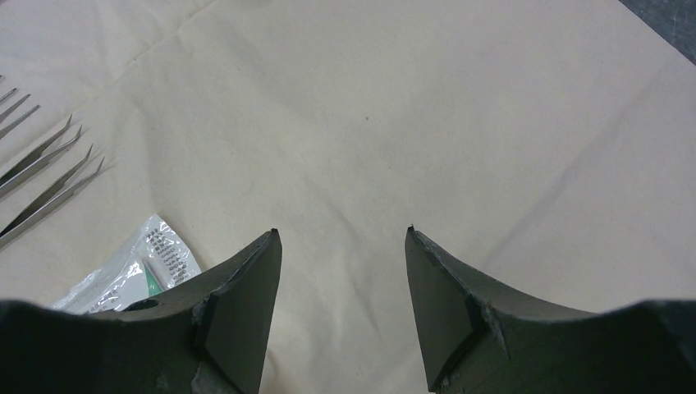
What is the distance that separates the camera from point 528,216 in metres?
0.27

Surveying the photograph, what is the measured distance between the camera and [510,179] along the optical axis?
0.887 feet

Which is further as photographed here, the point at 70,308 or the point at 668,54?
the point at 668,54

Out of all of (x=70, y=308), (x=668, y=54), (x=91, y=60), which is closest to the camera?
(x=70, y=308)

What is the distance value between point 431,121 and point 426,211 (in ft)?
0.23

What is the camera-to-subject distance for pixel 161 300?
7.7cm

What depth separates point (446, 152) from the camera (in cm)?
27.2

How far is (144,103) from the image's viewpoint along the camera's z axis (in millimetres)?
268

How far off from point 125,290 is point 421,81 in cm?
26.5

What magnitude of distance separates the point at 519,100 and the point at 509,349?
273 mm

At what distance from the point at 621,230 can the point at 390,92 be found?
20.6 centimetres

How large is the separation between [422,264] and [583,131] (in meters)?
0.24

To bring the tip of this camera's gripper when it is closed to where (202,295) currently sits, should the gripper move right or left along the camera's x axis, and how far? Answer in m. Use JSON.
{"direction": "left", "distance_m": 0.031}

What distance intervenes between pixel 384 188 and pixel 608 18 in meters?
0.25

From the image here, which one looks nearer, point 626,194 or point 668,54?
point 626,194

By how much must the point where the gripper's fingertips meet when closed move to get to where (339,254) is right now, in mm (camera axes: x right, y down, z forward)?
(-3, 24, 105)

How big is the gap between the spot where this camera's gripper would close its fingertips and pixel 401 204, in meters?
0.12

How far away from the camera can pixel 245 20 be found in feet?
0.93

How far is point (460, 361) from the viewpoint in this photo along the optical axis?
3.10 inches

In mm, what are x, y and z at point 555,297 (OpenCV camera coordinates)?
(152, 72, 256)

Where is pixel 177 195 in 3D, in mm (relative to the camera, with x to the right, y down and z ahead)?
(-122, -2, 256)

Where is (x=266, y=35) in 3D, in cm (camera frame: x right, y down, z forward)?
(-6.4, -13.0, 28.2)

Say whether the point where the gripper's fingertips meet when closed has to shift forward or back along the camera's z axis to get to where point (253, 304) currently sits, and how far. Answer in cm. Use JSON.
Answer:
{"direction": "back", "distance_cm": 4.7}

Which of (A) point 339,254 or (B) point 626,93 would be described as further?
(B) point 626,93

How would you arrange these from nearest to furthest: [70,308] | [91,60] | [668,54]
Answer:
1. [70,308]
2. [91,60]
3. [668,54]

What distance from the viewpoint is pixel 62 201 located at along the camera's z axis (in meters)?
0.25

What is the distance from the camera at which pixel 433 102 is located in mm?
279
